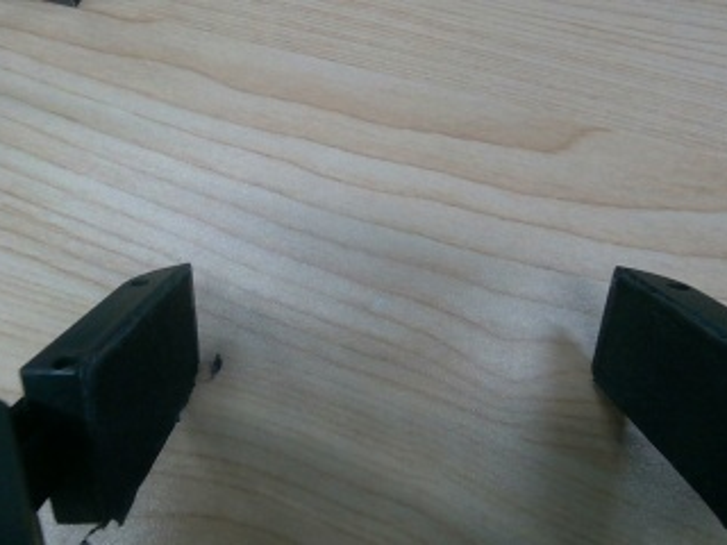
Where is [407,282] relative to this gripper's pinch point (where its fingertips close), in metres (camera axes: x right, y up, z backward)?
(0.005, 0.004, 0.001)

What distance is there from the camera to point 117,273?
0.11m

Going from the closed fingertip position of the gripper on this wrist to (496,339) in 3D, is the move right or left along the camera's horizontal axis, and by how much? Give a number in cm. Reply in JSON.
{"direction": "right", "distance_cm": 2.3}

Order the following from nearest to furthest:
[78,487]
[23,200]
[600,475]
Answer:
[78,487] < [600,475] < [23,200]

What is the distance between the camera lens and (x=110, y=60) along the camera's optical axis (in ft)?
0.47

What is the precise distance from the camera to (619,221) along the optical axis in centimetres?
12.0

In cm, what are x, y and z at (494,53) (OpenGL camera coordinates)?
(3.9, 6.5, -14.7)

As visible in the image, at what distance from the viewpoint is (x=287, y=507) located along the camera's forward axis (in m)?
0.09

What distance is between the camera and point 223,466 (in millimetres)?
94

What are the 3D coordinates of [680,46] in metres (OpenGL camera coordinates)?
(0.094, 0.067, -0.149)

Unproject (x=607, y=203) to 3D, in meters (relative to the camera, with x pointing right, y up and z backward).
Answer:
(0.060, 0.017, -0.122)

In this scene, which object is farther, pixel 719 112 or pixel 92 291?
pixel 719 112

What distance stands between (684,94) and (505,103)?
0.05 m

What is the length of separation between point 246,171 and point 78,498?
84mm

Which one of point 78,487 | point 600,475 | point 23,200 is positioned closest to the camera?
point 78,487

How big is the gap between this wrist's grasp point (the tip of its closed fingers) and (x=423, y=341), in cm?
1.3

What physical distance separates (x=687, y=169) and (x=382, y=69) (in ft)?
0.28

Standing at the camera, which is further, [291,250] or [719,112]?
[719,112]

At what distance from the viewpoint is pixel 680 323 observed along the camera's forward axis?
73 mm

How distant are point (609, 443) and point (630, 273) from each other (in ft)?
0.12

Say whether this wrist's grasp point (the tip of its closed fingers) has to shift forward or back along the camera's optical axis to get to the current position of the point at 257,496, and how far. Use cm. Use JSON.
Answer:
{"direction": "back", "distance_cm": 2.1}

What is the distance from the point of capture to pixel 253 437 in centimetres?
9.6

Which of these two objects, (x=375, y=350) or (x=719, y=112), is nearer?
(x=375, y=350)

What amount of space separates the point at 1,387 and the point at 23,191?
5.0cm

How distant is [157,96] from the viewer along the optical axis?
136 mm

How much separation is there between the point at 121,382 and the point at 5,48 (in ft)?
0.45

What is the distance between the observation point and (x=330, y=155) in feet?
0.42
